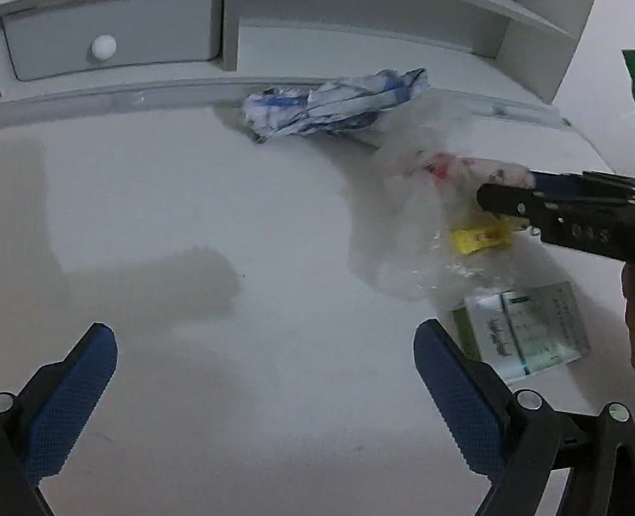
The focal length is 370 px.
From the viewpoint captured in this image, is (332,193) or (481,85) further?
(481,85)

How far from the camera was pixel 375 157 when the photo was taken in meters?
0.260

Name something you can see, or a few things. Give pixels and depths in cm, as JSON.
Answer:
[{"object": "white bench", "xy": [152, 216], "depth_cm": 19.8}, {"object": "drawer", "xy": [110, 33], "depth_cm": 25.1}]

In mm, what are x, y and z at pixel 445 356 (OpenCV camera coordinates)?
(35, 27, 95)

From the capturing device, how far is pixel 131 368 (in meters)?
0.146

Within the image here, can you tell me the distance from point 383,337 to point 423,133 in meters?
0.136

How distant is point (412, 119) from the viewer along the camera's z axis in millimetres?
232

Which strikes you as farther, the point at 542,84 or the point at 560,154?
the point at 542,84

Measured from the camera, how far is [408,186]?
22.3 cm

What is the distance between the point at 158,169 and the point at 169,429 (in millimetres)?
162

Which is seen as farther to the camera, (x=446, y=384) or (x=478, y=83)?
(x=478, y=83)

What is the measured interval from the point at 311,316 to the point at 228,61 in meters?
0.257

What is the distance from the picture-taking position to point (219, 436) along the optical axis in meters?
0.140

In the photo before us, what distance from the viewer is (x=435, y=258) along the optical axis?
8.77 inches

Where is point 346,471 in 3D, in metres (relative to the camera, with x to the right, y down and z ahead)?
(0.016, 0.092, 0.141)

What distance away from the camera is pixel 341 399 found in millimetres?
161

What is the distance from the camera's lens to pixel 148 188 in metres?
0.209

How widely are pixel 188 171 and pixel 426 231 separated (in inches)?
6.22
